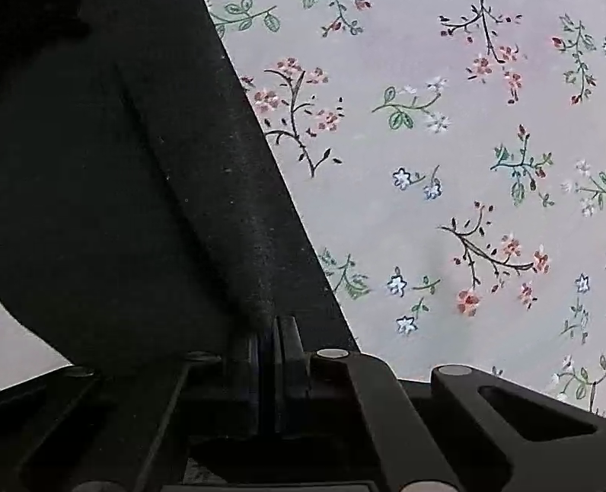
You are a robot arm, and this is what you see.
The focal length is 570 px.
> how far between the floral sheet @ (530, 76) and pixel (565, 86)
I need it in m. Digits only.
0.023
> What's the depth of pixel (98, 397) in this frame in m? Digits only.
0.083
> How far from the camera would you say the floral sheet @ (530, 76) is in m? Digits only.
0.269
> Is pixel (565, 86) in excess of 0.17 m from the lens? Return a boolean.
true
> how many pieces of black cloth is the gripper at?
There is one piece of black cloth at the gripper.
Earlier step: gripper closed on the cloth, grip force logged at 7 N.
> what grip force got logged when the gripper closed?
7 N
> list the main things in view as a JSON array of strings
["black cloth", "floral fabric", "black gripper"]
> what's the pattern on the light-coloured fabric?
small flowers on leafy sprigs
